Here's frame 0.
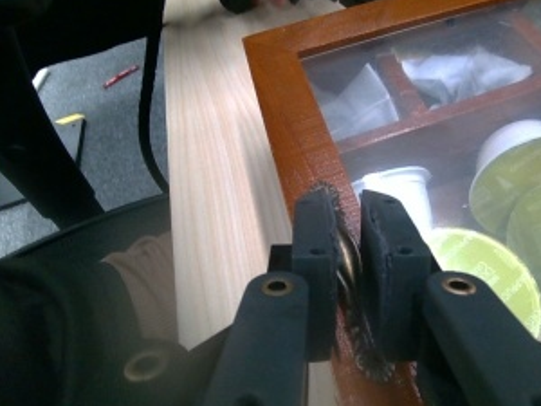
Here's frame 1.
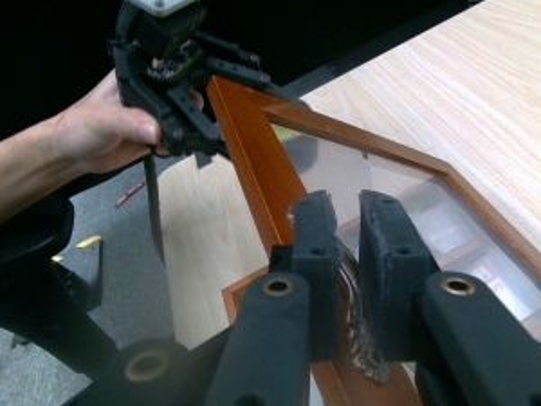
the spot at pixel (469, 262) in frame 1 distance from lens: 0.24 metres
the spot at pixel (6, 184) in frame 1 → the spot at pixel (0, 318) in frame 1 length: 0.16 metres
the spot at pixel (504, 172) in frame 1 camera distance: 0.33 metres
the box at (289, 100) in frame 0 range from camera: 0.18 metres
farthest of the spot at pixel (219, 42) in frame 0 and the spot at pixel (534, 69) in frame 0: the spot at pixel (219, 42) in frame 0
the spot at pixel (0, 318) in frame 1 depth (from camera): 0.44 metres
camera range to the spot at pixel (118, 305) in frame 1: 1.40 metres
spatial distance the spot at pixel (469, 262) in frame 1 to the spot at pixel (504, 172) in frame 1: 0.14 metres
